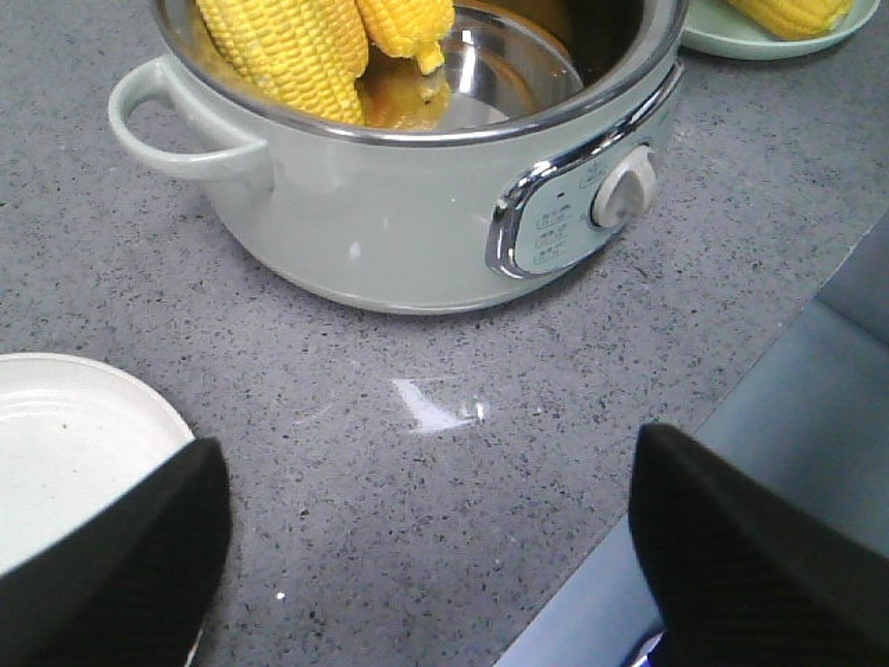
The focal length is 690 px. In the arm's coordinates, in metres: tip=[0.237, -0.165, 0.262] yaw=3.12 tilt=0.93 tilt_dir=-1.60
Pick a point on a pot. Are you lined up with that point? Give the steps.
Pot: at (454, 216)
Where the gripper would land if it went straight down: (412, 624)
Gap right in the picture ≈ 0.013 m
Gap up in the picture ≈ 0.138 m
Picture right, in the arm's axes = (cos(yaw), sin(yaw)) = (cos(3.12), sin(3.12)) = (-1.000, 0.022)
Picture up, in the arm's axes = (-sin(yaw), cos(yaw)) = (-0.022, -1.000)
Move = gap right × picture right + gap up × picture up = 0.013 × (-1.000, 0.022) + 0.138 × (-0.022, -1.000) = (-0.016, -0.138) m
Goal = tip + move = (0.237, -0.165) + (-0.016, -0.138) = (0.221, -0.303) m
Length of the move = √((-0.016)² + (-0.138)²) = 0.139 m
Lined up (within 0.02 m)? 0.139 ≥ 0.02, so no
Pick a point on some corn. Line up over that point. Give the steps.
Corn: at (406, 28)
Where the gripper would land if it went straight down: (412, 624)
Gap right in the picture ≈ -0.009 m
Gap up in the picture ≈ 0.265 m
Picture right, in the arm's axes = (cos(yaw), sin(yaw)) = (cos(3.12), sin(3.12)) = (-1.000, 0.022)
Picture up, in the arm's axes = (-sin(yaw), cos(yaw)) = (-0.022, -1.000)
Move = gap right × picture right + gap up × picture up = -0.009 × (-1.000, 0.022) + 0.265 × (-0.022, -1.000) = (0.003, -0.265) m
Goal = tip + move = (0.237, -0.165) + (0.003, -0.265) = (0.240, -0.430) m
Length of the move = √(0.003² + (-0.265)²) = 0.265 m
Lined up to begin with (within 0.02 m)? 0.265 ≥ 0.02, so no
